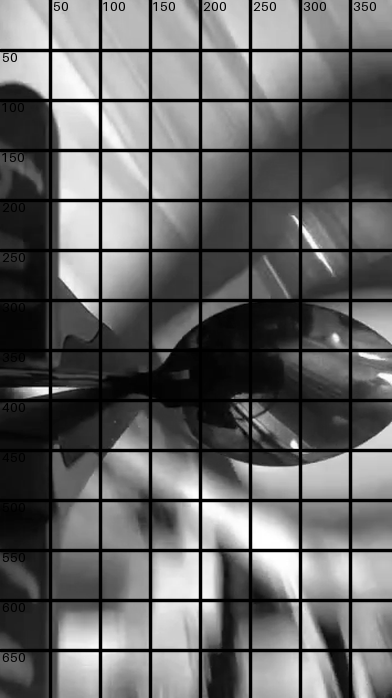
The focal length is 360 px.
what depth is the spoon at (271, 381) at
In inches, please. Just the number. 3.5
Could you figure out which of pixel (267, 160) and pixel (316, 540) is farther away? pixel (316, 540)
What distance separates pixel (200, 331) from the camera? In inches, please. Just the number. 3.7
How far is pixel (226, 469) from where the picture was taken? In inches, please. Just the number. 16.2
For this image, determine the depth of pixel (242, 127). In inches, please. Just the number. 8.2
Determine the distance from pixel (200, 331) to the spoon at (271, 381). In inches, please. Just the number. 0.9
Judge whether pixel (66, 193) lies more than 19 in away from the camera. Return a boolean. False
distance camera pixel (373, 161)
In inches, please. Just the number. 8.3
